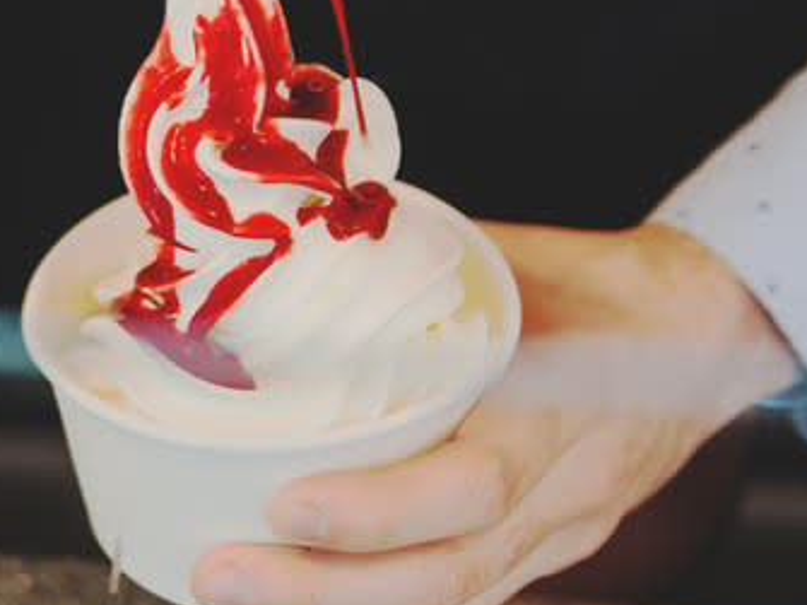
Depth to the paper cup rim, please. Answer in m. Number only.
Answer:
0.425
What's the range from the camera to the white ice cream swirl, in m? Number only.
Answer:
0.461
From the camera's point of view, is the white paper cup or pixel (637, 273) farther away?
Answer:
pixel (637, 273)
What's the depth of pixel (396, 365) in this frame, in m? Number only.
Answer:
0.453
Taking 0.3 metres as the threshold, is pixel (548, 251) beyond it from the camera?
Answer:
Yes
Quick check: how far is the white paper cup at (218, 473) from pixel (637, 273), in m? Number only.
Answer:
0.122
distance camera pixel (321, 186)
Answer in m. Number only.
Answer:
0.464
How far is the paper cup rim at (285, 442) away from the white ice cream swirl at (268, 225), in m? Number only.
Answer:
0.053
